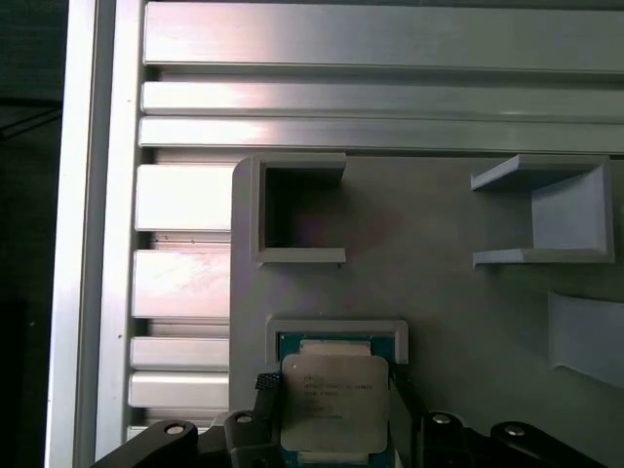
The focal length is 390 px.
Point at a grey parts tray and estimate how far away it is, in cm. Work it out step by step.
Pixel: (564, 223)
Opposite edges: (540, 155), (543, 262)
Size in the image = √((543 − 540)² + (262 − 155)²) = 107 px
Actual size ≈ 3.8 cm
Depth = focal length × actual size / size in the image = 390 × 3.8 / 107 = 13.9 cm
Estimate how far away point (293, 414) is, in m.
0.149
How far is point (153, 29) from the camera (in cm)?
18.4
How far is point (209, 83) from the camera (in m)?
0.184
